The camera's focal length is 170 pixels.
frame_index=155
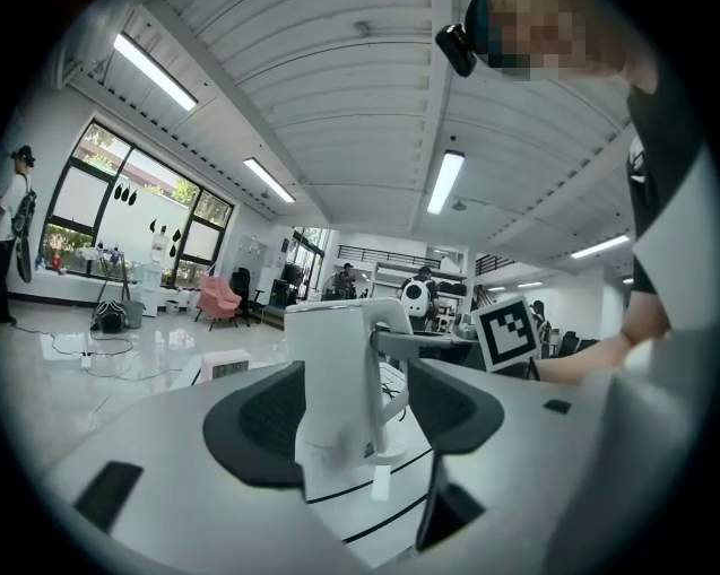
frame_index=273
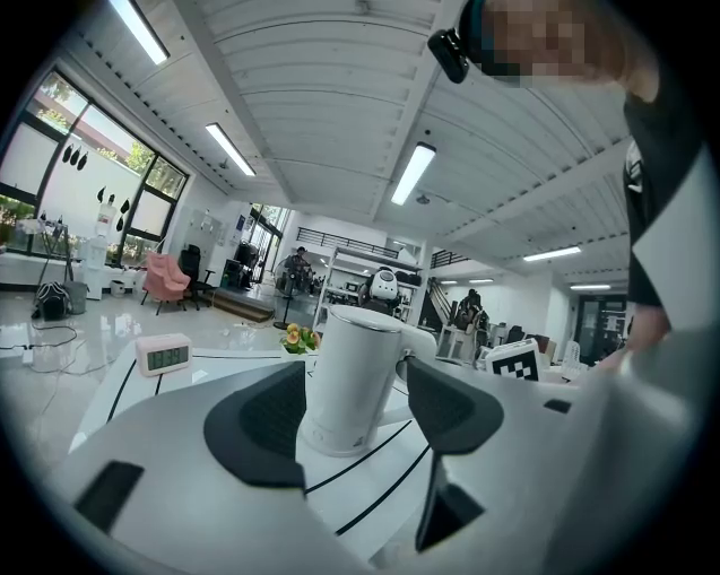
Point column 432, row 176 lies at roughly 2.02 m from the camera.
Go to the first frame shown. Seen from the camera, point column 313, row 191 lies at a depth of 2.88 m.
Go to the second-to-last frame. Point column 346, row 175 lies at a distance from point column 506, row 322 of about 2.83 m.
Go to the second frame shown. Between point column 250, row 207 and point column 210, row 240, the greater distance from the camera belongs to point column 250, row 207.
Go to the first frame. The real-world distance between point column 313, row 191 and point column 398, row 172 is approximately 1.64 m.
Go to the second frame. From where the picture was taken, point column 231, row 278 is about 3.82 m away.
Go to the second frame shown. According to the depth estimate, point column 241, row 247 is 4.09 m from the camera.
